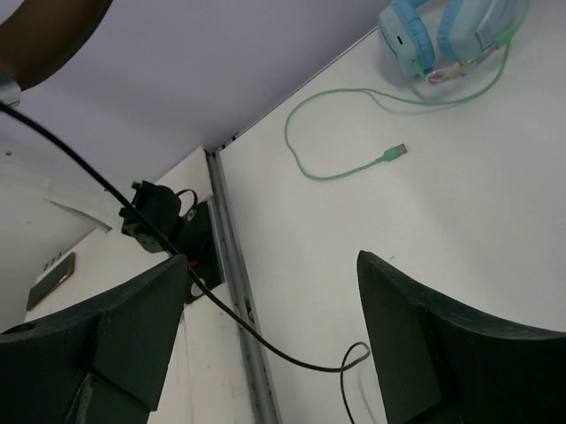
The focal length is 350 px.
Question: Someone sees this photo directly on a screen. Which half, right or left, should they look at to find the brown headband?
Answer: left

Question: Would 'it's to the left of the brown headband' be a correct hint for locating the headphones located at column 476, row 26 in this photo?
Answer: no

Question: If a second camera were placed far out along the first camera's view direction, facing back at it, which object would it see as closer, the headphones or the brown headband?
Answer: the headphones

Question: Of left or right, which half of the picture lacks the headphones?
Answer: left

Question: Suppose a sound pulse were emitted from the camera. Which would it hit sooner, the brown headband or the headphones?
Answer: the brown headband

